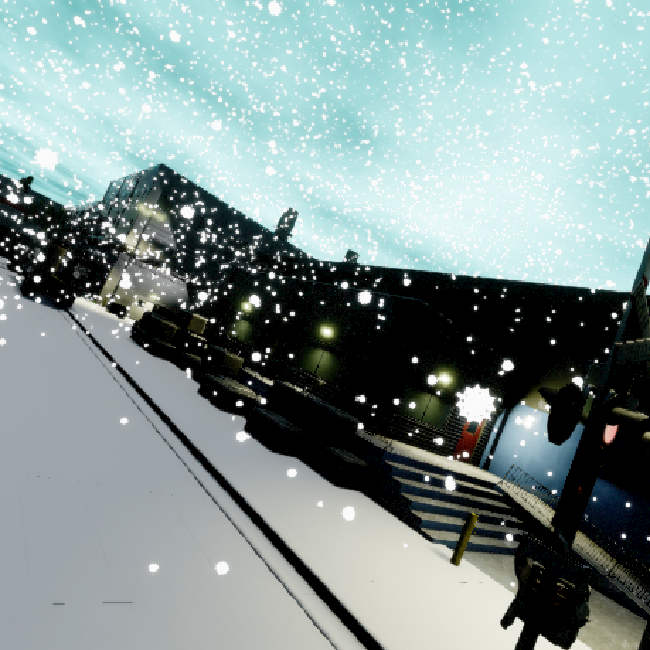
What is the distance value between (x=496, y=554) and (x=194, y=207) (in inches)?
1754

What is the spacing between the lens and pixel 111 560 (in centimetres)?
560

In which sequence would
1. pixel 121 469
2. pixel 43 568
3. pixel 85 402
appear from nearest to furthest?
1. pixel 43 568
2. pixel 121 469
3. pixel 85 402

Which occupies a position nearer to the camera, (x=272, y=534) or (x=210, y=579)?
(x=210, y=579)

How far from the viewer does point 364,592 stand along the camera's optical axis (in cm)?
666

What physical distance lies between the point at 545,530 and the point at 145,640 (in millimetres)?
14259

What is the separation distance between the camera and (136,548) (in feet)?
19.9

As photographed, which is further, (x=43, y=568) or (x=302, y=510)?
(x=302, y=510)

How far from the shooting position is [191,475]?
9.64 meters

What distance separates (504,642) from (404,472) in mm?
5895

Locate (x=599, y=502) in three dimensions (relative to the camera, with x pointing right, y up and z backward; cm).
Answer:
(1074, -693, -1664)

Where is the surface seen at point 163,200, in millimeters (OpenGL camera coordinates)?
(-15813, 12236, -46930)

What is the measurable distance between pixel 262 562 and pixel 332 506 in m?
3.64

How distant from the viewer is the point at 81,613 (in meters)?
4.53

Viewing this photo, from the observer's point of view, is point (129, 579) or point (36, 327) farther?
point (36, 327)

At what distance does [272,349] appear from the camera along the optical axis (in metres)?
22.3

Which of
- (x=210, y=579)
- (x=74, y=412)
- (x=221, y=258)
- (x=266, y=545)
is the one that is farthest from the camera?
(x=221, y=258)

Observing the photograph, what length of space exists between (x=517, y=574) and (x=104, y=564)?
4.93 meters

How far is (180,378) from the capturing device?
20236 mm

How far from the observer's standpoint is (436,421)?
60.1 feet

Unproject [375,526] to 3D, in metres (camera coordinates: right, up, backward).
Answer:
(1.20, -4.66, -10.20)

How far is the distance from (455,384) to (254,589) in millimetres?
13878

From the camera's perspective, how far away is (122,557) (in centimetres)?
574
